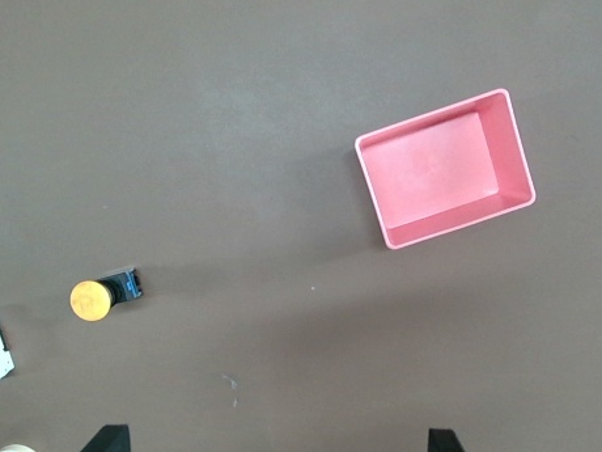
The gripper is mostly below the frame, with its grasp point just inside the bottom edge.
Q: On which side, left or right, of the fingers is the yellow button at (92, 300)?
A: left
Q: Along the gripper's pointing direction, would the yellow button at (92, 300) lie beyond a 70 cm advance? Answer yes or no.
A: no
